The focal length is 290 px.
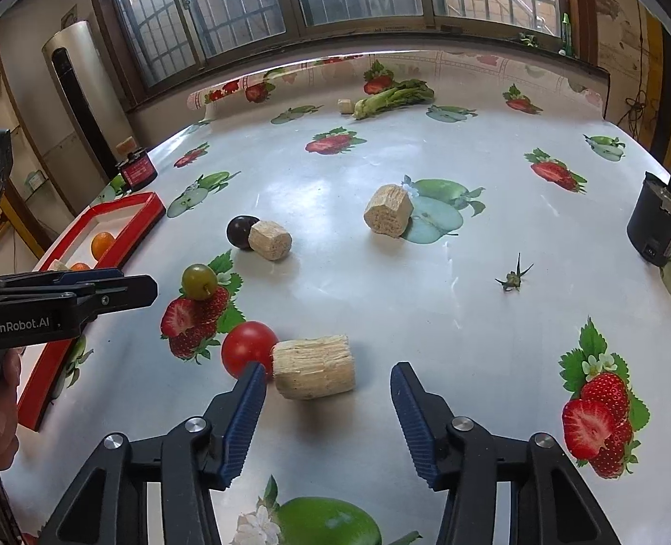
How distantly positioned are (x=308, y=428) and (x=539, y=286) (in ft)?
0.53

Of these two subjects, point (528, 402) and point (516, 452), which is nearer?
point (516, 452)

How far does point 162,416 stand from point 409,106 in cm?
49.4

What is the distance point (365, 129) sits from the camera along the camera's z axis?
35.5cm

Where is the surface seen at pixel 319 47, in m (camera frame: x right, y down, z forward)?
(-0.062, -1.014, 1.030)

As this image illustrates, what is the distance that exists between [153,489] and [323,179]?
0.29 metres

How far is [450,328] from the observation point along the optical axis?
150mm

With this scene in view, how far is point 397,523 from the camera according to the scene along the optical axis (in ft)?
0.29

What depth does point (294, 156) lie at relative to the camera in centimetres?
33.0

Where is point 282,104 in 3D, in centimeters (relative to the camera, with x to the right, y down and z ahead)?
(-10.7, -35.1, 53.1)

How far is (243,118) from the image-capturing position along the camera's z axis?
530 mm

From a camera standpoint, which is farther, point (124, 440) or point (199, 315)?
point (199, 315)

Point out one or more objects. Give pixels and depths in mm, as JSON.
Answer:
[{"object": "leafy green vegetable", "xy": [393, 98], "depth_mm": 394}, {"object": "green stem scrap", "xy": [513, 277], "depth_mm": 164}, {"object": "tan cylinder block", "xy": [313, 367], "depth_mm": 123}]

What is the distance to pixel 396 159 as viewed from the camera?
0.28 metres

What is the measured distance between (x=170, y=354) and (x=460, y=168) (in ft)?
0.96

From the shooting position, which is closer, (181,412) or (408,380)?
(408,380)

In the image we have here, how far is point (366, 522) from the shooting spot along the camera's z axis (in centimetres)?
9.2

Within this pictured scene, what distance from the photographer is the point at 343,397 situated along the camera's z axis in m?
0.14
